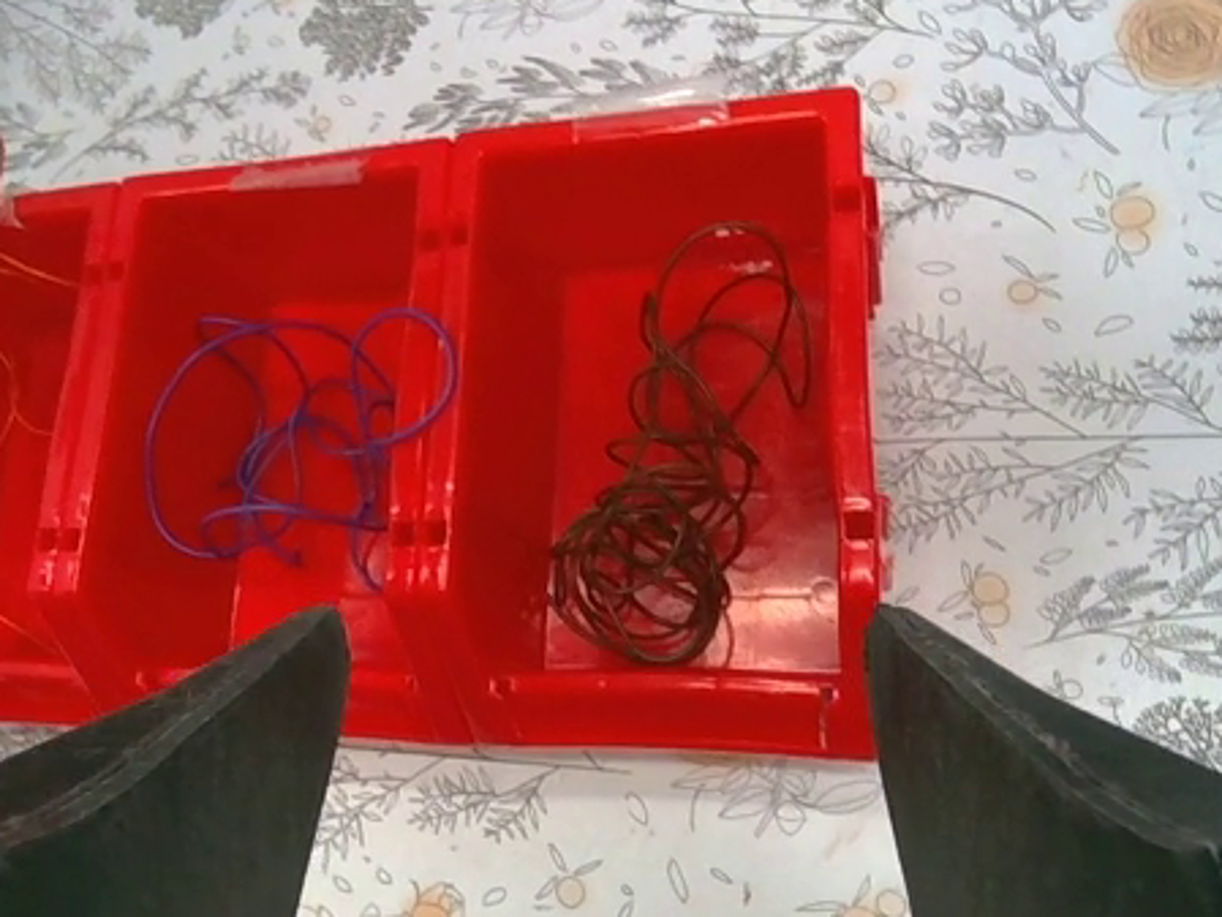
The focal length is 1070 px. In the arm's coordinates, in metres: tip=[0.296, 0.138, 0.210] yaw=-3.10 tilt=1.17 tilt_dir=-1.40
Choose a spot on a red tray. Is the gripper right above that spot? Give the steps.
Red tray: at (532, 235)
Spot straight below the gripper: (768, 712)
Error right in the picture ≈ -0.072 m
Error up in the picture ≈ 0.153 m
Picture right, in the arm's axes = (cos(yaw), sin(yaw)) = (cos(-3.10), sin(-3.10)) = (-0.999, -0.042)
Picture up, in the arm's axes = (-sin(yaw), cos(yaw)) = (0.042, -0.999)
Move = error right × picture right + error up × picture up = -0.072 × (-0.999, -0.042) + 0.153 × (0.042, -0.999) = (0.078, -0.150) m
Goal = tip + move = (0.296, 0.138) + (0.078, -0.150) = (0.374, -0.012) m
Distance to move = √(0.078² + (-0.150)²) = 0.169 m
Lined up (within 0.02 m)? 0.169 ≥ 0.02, so no
